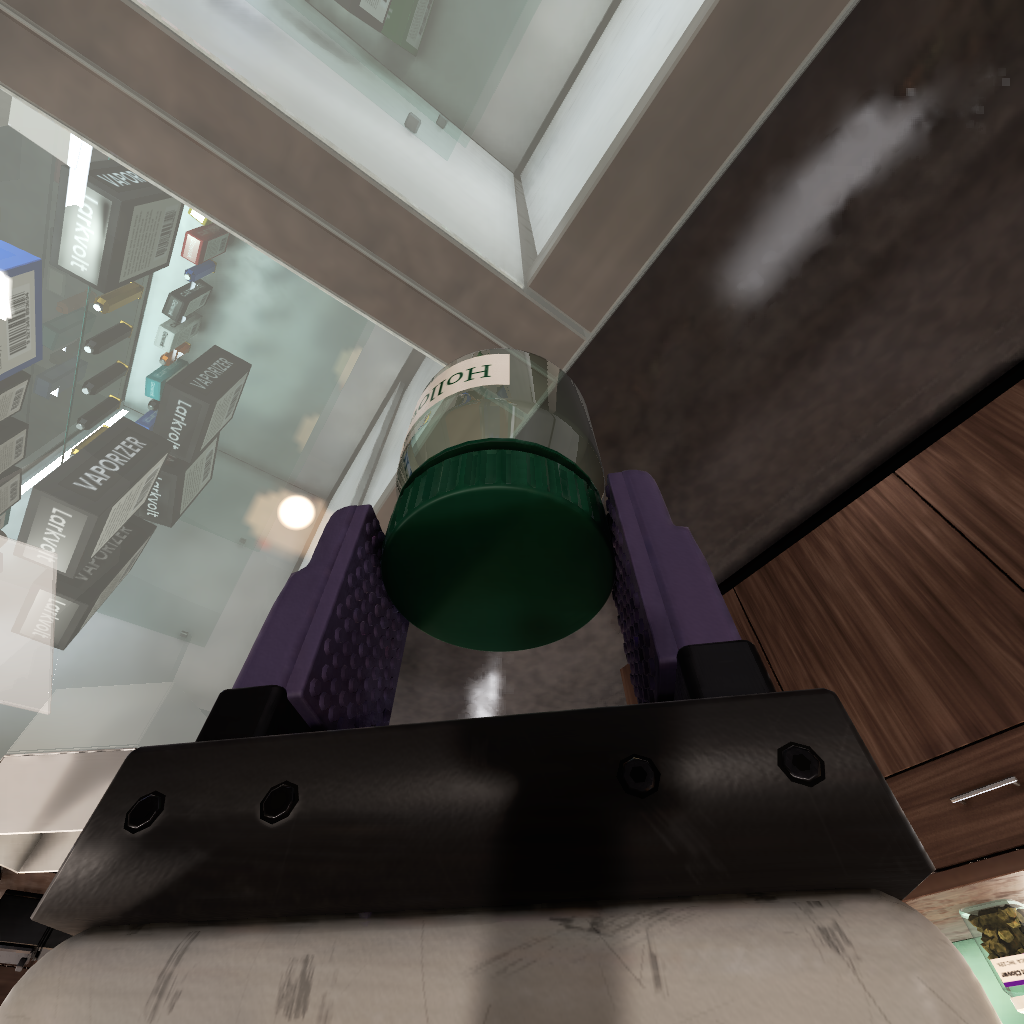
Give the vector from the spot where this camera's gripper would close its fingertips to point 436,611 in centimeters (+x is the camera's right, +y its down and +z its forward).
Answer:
(-1.6, 1.7, -0.4)

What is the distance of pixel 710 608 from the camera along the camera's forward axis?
0.081 m

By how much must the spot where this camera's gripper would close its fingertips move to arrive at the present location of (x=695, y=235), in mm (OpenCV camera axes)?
(428, -649, 1025)

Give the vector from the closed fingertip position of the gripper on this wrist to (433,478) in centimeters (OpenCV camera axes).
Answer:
(-1.5, -1.6, -1.7)

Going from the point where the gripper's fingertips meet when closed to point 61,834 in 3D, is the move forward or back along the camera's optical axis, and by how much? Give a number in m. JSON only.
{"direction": "forward", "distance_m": 0.515}

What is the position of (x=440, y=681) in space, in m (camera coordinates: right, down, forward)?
(-0.324, 0.768, 2.261)

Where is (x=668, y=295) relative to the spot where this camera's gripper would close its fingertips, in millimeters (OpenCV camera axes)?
(391, -546, 1106)

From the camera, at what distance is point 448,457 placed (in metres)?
0.120

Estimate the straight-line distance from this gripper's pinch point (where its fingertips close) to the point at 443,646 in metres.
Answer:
2.069

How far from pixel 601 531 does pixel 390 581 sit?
5.2cm

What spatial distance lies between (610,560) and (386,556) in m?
0.052

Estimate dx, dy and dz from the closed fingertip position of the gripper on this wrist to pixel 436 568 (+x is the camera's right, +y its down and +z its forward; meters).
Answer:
(-0.015, 0.005, -0.013)

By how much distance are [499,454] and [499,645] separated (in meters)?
0.055

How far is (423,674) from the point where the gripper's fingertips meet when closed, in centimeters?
224.9

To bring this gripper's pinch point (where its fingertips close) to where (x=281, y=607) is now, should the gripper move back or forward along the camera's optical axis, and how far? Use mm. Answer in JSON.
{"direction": "back", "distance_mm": 34}

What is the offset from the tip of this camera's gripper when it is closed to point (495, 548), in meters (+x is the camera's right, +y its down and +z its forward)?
(-0.001, 0.000, -0.017)

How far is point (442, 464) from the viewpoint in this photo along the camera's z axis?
117 mm

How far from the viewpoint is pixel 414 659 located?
215.8 centimetres

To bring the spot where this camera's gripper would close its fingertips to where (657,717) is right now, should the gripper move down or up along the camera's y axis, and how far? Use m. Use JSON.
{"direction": "down", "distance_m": 0.017}

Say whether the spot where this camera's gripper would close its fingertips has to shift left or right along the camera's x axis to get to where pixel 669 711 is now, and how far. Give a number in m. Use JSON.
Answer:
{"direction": "right", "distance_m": 0.023}
